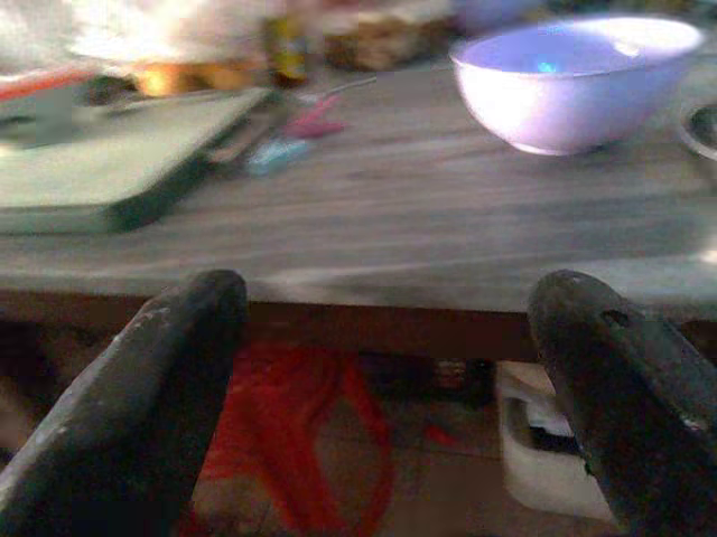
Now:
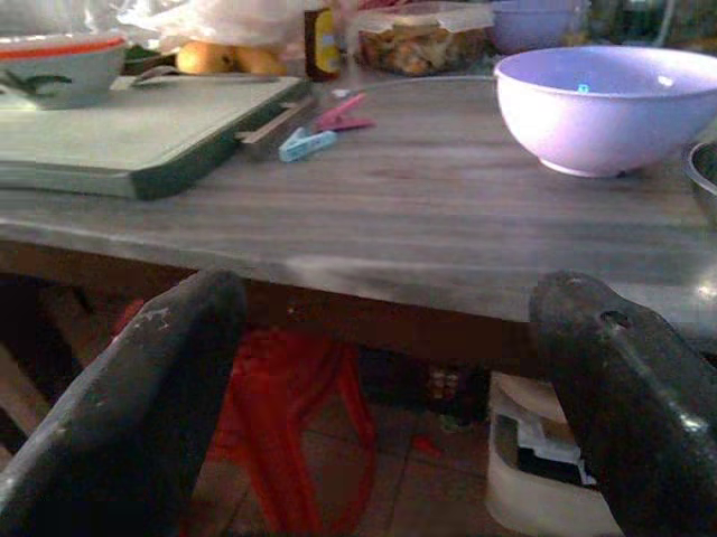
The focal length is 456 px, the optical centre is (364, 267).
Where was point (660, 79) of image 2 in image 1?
[626, 50]
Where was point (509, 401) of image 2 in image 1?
[516, 382]
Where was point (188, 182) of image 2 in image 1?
[164, 209]
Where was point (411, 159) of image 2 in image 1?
[385, 157]
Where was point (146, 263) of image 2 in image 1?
[130, 296]
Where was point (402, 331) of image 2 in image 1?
[395, 334]
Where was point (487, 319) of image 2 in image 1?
[477, 312]
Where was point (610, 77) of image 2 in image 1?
[572, 52]
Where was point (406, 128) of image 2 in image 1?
[377, 126]
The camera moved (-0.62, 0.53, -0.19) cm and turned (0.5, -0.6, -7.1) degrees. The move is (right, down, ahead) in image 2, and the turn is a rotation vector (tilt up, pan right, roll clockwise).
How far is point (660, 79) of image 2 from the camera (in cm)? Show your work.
Same point in image 1: (626, 50)
Lens distortion: small
Corrected for the turn = (626, 50) rotated by (-0.5, 0.6, 7.1) degrees = (656, 88)
Parallax in y = 88 - 79 = 9 px, too small to triangulate
Estimated depth ≈ 30.7 cm
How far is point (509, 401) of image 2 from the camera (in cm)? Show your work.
Same point in image 1: (516, 382)
Lens distortion: small
Corrected for the turn = (516, 382) rotated by (-0.5, 0.6, 7.1) degrees = (506, 405)
Parallax in y = 405 - 401 = 4 px, too small to triangulate
Estimated depth ≈ 68.3 cm
